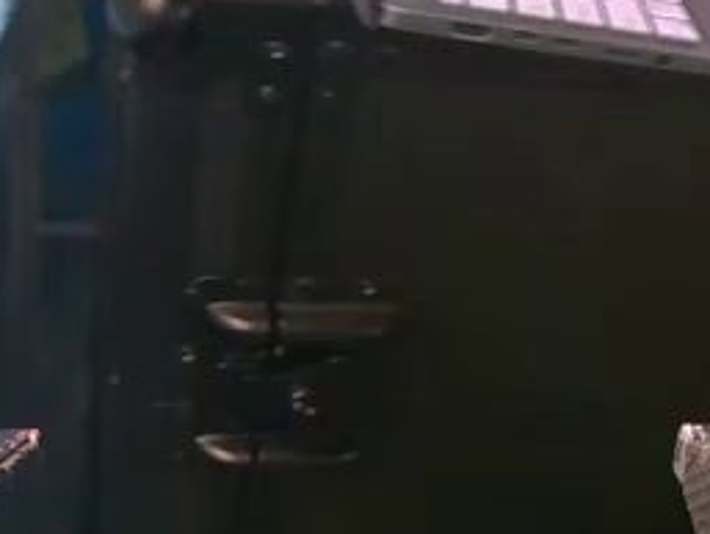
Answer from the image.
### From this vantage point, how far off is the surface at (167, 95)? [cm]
Somewhere near 41.9 cm.

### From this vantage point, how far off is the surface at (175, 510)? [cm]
Somewhere near 53.9 cm.

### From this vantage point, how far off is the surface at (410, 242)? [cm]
Somewhere near 46.5 cm.

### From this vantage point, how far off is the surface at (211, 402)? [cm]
Somewhere near 50.1 cm.

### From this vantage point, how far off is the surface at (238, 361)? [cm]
Somewhere near 48.8 cm.

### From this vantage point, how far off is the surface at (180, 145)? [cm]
Somewhere near 43.1 cm.

